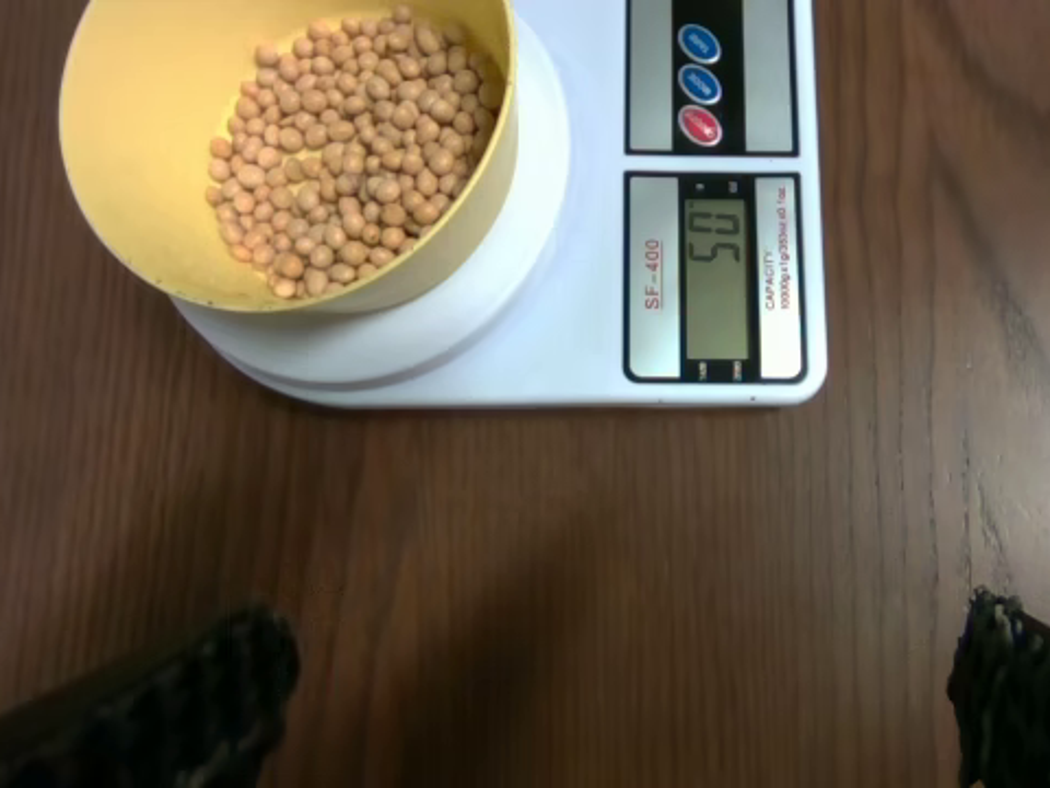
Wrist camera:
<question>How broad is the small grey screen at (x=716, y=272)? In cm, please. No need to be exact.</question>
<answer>2 cm</answer>
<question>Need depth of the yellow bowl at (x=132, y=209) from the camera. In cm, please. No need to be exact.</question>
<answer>18 cm</answer>
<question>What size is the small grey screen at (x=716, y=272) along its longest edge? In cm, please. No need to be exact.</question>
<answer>5 cm</answer>
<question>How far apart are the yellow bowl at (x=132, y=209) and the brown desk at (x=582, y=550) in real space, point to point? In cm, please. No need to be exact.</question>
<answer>16 cm</answer>
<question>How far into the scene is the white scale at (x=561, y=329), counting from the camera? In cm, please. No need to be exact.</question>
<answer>22 cm</answer>
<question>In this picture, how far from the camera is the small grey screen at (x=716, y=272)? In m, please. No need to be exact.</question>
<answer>0.22 m</answer>
